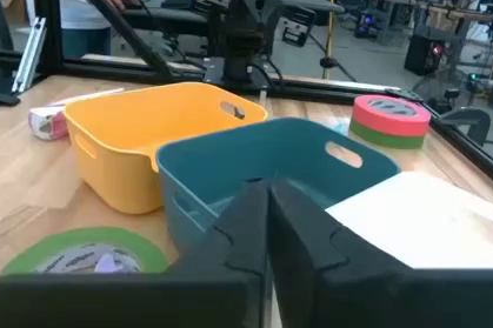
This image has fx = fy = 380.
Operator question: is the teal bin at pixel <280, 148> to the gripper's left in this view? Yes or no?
No

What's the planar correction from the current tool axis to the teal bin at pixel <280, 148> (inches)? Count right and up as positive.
1.8, -4.8

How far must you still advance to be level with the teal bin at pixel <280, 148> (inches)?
12.1

